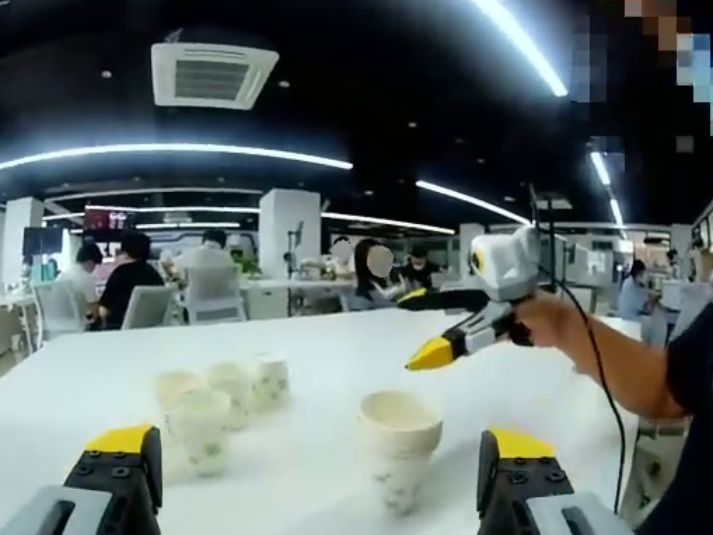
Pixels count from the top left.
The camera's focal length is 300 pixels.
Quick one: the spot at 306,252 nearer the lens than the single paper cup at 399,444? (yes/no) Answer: No
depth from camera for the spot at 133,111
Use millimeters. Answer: Around 2210 millimeters
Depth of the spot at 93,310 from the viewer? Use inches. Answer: Around 59.1 inches
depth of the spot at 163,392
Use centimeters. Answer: Around 26.8 centimeters
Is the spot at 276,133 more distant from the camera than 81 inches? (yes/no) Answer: Yes
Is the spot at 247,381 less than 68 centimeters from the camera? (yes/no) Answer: Yes
